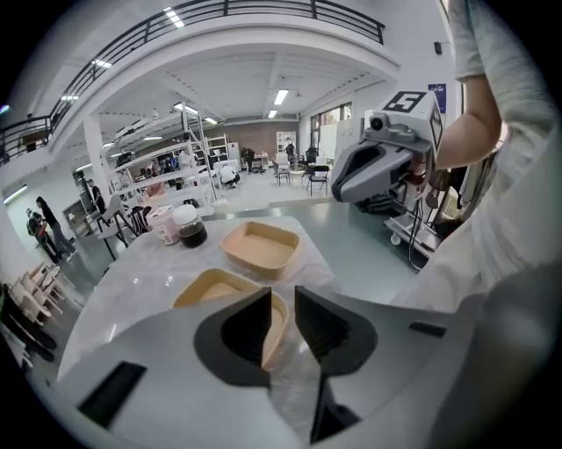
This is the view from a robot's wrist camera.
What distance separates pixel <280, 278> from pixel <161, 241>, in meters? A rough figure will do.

0.41 m or so.

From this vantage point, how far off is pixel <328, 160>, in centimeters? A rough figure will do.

Somewhere near 407 cm.

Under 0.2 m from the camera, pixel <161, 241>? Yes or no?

no

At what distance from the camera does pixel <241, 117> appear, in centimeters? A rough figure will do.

About 492 cm.

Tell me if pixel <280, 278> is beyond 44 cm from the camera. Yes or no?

no

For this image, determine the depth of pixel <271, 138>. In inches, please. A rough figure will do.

It's about 215 in away.

